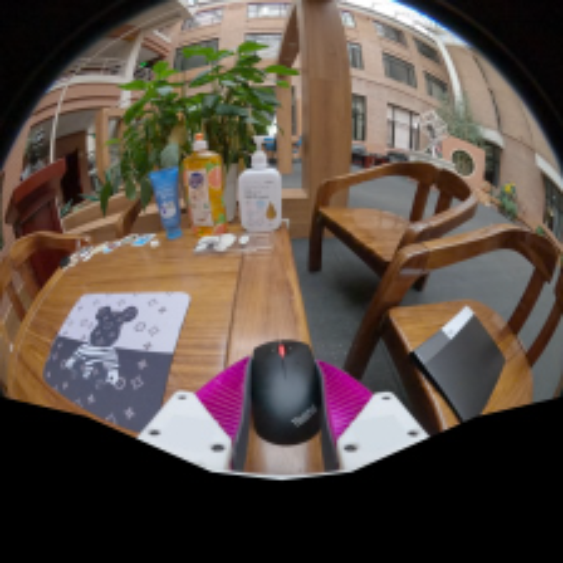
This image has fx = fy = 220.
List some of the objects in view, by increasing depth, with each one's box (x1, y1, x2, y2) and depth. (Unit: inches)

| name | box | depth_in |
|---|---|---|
| blue tube | [148, 168, 181, 239] | 15.1 |
| white pump bottle | [239, 136, 282, 231] | 15.6 |
| orange dish soap bottle | [181, 133, 226, 236] | 15.6 |
| wooden chair | [116, 196, 141, 239] | 29.2 |
| wooden chair | [309, 163, 478, 276] | 32.5 |

